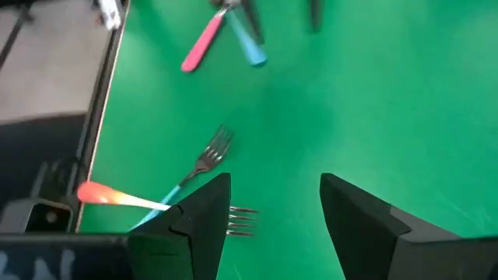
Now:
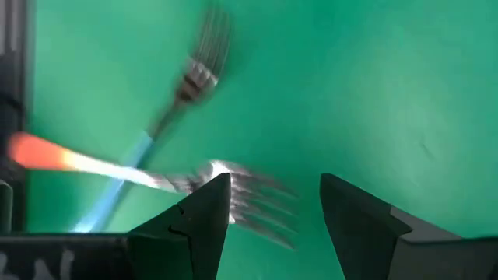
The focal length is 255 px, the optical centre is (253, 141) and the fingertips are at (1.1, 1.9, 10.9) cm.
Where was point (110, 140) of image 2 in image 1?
[151, 187]
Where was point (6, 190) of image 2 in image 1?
[69, 215]
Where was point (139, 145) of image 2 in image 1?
[171, 191]
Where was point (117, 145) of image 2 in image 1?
[156, 190]
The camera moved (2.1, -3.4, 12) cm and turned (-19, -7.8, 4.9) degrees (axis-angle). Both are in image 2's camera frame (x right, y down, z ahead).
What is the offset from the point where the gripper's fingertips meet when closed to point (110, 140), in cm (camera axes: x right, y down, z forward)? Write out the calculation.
Match in image 1: (151, 187)
Lens distortion: small
With the camera's turn undone = (151, 187) rotated by (19, 7.8, -4.9) degrees = (191, 108)
Disparity in x = 191 - 110 = 81 px
Pixels from centre = 191 - 253 = -62 px
Depth = (focal length * move right - pixels from centre * move ahead) / disparity = (255 * 2.1 - (-62) * 12) / 81 = (535.5 - (-744)) / 81 = 1279.5 / 81 = 15.8 cm
Right of the camera: about -9.0 cm
Down from the camera: about 0.0 cm
Offset = (right, down, depth) - fingertips = (-9.0, 0.0, 15.8) - (1.1, 1.9, 10.9) = (-10.1, -1.9, 4.9) cm
Would closing now pinch that exact spot? no
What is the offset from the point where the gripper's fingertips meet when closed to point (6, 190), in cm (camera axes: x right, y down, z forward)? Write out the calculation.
Match in image 1: (69, 215)
Lens distortion: small
With the camera's turn undone = (69, 215) rotated by (19, 7.8, -4.9) degrees = (127, 138)
Disparity in x = 127 - 6 = 121 px
Pixels from centre = 127 - 253 = -126 px
Depth = (focal length * move right - pixels from centre * move ahead) / disparity = (255 * 2.1 - (-126) * 12) / 121 = (535.5 - (-1512)) / 121 = 2047.5 / 121 = 16.9 cm
Right of the camera: about -16.6 cm
Down from the camera: about 3.3 cm
Offset = (right, down, depth) - fingertips = (-16.6, 3.3, 16.9) - (1.1, 1.9, 10.9) = (-17.7, 1.4, 6.0) cm
Would closing now pinch that exact spot? no
